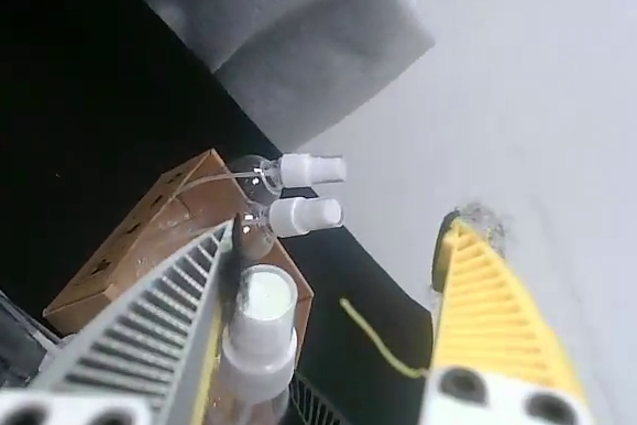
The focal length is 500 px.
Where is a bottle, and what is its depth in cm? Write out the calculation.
Pixel: (293, 171)
Opposite edges: (237, 181), (346, 175)
Size in the image = √((346 - 237)² + (181 - 175)²) = 109 px
Real size ≈ 7.3 cm
Distance from the camera = focal length · real size / size in the image = 500 · 7.3 / 109 = 33.5 cm
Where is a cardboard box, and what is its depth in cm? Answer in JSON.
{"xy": [180, 218], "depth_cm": 36.6}
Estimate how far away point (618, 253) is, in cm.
73.3
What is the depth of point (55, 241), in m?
0.287
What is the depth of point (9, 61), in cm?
30.6
